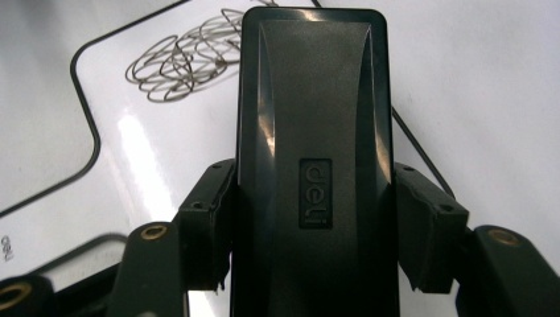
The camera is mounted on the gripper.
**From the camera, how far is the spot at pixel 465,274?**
6.0 centimeters

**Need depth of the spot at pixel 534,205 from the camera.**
14.9 centimeters

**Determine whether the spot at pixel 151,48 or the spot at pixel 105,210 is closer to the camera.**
the spot at pixel 105,210

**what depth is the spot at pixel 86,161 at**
16.5 centimeters

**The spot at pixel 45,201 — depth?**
15.8 centimeters

